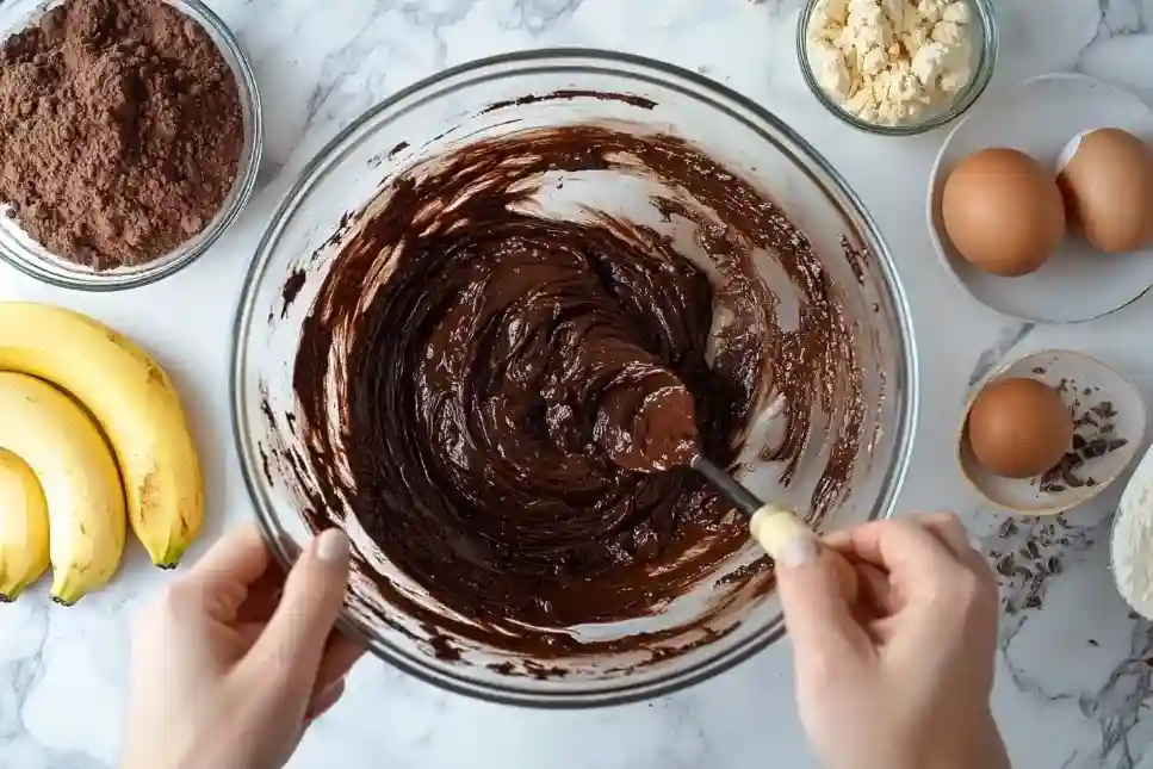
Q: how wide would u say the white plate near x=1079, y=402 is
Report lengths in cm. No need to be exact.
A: about 8 centimetres
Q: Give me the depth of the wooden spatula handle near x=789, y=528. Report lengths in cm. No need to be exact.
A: about 56 centimetres
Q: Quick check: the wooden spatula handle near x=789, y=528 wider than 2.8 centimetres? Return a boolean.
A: false
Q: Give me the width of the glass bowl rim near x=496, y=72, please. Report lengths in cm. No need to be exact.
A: about 27 centimetres
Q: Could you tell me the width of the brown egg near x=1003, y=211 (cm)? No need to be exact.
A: about 5 centimetres
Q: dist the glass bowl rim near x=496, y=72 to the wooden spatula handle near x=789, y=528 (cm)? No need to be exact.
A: about 22 centimetres
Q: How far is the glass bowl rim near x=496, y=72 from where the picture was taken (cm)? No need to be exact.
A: about 64 centimetres
